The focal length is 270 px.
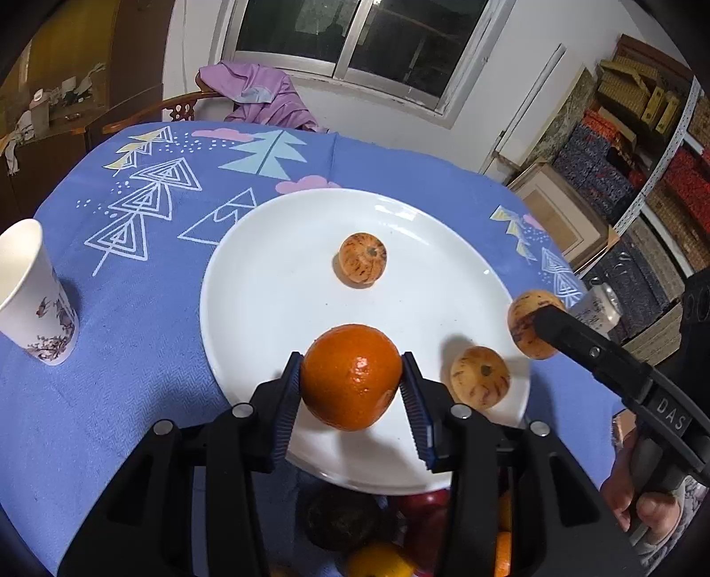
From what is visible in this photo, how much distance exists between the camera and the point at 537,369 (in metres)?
0.238

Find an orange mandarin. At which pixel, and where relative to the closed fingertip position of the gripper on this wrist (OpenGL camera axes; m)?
(351, 376), offset (0.000, 0.004, 0.035)

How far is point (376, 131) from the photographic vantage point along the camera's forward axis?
3.637ft

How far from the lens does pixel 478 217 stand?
39.3 cm

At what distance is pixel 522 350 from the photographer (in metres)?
0.135

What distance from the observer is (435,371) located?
0.191m

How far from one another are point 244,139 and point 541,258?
521 millimetres

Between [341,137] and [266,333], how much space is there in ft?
1.216

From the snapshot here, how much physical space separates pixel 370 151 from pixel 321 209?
0.232m

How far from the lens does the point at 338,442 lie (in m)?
0.137

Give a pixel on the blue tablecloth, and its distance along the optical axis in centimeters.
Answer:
(133, 355), 13.4 centimeters

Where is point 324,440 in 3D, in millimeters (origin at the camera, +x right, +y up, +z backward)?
(-15, -81, -133)

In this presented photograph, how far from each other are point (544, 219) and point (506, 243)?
3.316 ft

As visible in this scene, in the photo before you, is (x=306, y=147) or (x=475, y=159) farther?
(x=475, y=159)

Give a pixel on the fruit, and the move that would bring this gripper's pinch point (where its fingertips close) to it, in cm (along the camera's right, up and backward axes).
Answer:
[528,324], offset (9.9, 1.7, 0.2)

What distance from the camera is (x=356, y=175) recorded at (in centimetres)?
33.7

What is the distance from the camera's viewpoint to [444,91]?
103.7 cm

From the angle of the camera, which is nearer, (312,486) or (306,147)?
(312,486)

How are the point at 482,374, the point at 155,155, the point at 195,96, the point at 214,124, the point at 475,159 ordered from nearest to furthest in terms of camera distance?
the point at 482,374
the point at 155,155
the point at 214,124
the point at 195,96
the point at 475,159

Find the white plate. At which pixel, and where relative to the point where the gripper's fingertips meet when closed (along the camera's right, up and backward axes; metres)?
(275, 284), offset (-0.054, 0.040, -0.063)

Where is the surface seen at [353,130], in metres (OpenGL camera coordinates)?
(0.010, 0.743, -1.097)

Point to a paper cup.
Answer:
(33, 298)
